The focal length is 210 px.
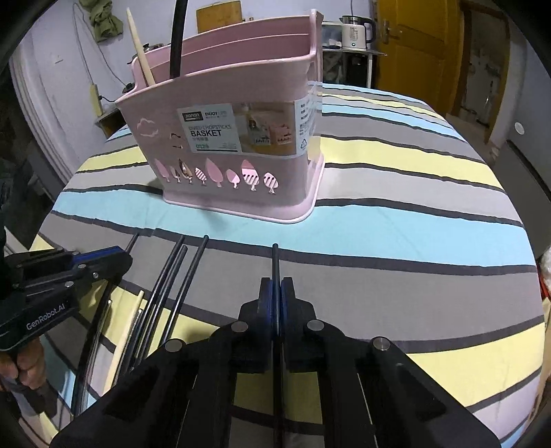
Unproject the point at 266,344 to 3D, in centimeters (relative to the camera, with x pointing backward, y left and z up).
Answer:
(-7.1, 0.3, -4.2)

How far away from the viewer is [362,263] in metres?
0.124

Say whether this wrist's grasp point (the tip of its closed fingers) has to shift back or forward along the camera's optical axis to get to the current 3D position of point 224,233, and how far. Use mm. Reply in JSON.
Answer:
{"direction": "forward", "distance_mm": 23}

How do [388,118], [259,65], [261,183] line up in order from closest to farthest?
1. [259,65]
2. [261,183]
3. [388,118]

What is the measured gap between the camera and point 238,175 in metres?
0.135

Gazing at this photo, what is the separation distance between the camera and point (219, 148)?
0.120 metres

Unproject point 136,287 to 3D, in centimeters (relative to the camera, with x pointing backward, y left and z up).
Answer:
(-13.3, 10.5, -4.3)

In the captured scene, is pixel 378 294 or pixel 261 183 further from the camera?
pixel 261 183

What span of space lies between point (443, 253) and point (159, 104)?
212 mm

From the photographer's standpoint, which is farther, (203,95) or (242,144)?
(242,144)

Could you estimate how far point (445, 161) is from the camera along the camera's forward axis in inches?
6.69

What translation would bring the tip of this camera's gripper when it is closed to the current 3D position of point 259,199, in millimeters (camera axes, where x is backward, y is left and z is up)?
(-19, 11, 59)

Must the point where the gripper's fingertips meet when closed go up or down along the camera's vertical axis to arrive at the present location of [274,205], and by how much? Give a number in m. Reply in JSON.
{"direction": "up", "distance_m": 0.055}

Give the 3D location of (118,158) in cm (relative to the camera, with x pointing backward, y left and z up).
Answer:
(-26.9, 25.9, 12.3)

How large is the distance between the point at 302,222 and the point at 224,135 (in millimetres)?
79

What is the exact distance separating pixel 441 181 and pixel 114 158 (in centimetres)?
46.1

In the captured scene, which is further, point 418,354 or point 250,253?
point 250,253

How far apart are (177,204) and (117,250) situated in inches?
2.70

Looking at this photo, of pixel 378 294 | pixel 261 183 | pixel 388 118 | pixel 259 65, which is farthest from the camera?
pixel 388 118

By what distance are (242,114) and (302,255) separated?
0.298 feet

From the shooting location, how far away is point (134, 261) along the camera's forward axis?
0.485ft

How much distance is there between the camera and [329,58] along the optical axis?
1.057m

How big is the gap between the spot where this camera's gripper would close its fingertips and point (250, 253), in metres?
0.030

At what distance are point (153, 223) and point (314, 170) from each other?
0.146m

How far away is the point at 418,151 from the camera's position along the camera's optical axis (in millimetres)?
185

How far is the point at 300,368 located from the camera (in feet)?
0.211

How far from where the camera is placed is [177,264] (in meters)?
0.142
